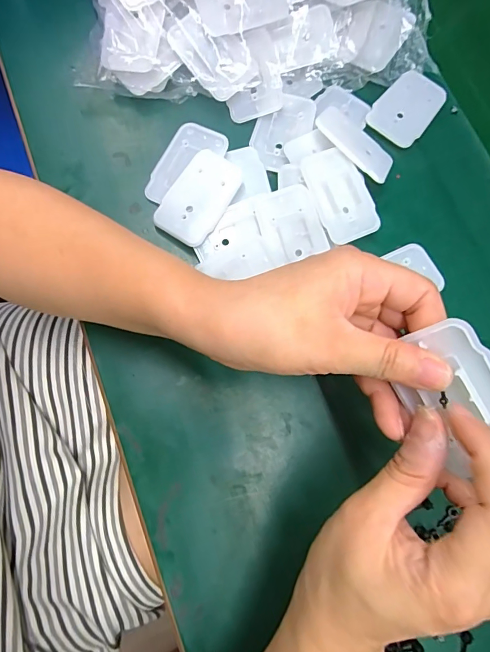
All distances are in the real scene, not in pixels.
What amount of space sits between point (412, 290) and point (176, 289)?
0.108m

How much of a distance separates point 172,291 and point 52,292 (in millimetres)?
81

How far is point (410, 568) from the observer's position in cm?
15.8

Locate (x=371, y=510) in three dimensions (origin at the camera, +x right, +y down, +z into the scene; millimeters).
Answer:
(54, 80, 175)

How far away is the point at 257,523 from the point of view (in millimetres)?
258

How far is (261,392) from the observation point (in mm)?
278

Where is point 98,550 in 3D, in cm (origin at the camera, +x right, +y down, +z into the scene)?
(-11.9, 18.2, 32.3)

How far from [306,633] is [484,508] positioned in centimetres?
9.9

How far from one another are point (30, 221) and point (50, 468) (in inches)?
8.88

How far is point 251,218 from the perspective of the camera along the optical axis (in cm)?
28.9

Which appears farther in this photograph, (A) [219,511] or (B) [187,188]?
(B) [187,188]

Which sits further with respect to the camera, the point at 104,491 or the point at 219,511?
the point at 104,491

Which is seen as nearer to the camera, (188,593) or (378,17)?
(188,593)

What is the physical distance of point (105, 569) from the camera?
1.048ft

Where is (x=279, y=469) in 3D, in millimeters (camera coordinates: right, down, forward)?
(23, 95, 267)

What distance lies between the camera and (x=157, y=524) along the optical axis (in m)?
0.253

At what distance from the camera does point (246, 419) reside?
0.271 meters

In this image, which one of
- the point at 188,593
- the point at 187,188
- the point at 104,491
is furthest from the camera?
the point at 104,491

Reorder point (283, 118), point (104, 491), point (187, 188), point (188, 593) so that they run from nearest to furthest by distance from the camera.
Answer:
point (188, 593) < point (187, 188) < point (283, 118) < point (104, 491)

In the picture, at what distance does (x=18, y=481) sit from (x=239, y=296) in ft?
0.956

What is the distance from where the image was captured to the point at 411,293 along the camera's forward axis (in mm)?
180

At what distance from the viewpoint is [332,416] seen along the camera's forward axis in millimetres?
278
